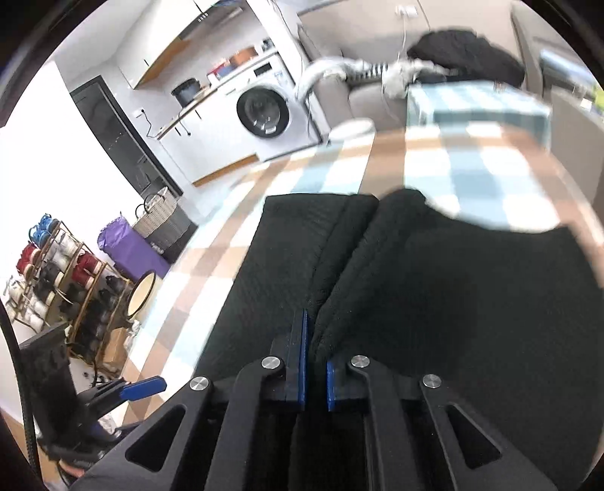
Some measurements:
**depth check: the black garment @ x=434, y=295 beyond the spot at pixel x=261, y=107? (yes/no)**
No

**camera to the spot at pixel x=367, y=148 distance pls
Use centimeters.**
36.6 cm

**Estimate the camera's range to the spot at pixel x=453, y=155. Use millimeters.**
261 mm

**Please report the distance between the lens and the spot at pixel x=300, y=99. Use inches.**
57.3 in

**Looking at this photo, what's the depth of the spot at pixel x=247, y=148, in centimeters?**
235.0 cm

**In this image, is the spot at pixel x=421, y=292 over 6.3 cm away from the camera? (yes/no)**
Yes

